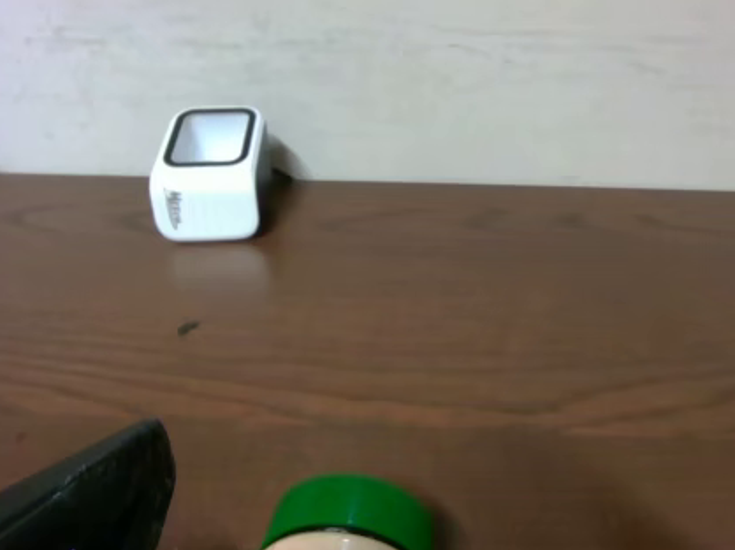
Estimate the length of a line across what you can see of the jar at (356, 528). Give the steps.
True span ≈ 5.9 cm
Opposite edges: (269, 528), (431, 528)
Span in pixels = 431 − 269 = 162 px
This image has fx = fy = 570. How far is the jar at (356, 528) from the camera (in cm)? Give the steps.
Depth = focal length × true span ÷ span in pixels = 570 × 5.9 ÷ 162 = 20.8 cm
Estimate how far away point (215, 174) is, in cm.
48.0
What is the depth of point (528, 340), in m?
0.392
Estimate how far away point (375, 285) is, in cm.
44.7
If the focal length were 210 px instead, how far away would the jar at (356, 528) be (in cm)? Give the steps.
Depth = focal length × true span ÷ span in pixels = 210 × 5.9 ÷ 162 = 7.6 cm
